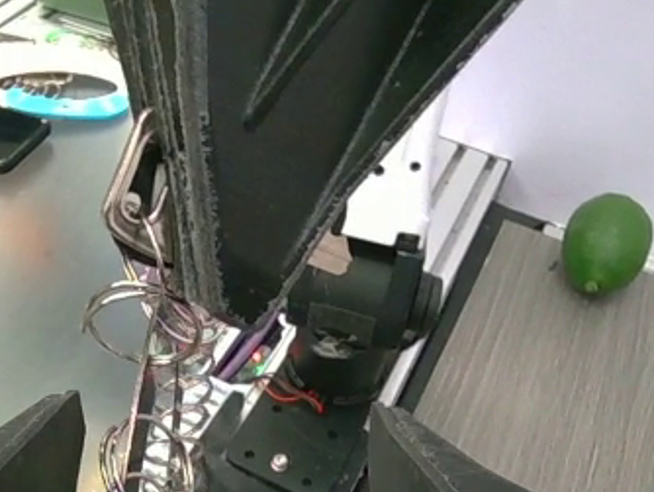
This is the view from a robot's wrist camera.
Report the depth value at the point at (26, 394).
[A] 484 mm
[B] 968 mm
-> A
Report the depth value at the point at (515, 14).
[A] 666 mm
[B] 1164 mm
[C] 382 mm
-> A
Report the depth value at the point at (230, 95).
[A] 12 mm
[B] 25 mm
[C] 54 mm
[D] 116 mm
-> D
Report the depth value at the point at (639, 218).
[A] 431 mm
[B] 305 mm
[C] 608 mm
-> C
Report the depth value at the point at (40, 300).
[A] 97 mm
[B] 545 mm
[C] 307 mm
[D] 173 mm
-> B
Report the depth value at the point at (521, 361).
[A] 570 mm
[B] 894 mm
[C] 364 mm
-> A
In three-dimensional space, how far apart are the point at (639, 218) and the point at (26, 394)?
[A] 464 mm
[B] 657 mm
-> A
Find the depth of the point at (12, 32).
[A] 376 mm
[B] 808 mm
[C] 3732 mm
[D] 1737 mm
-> B
